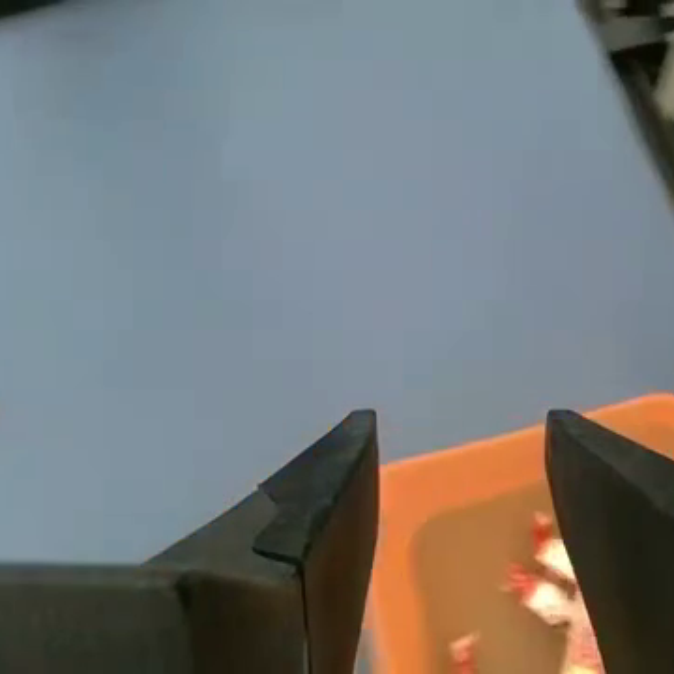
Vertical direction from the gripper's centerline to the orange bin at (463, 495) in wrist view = down
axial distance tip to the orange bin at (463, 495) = 11.4 cm
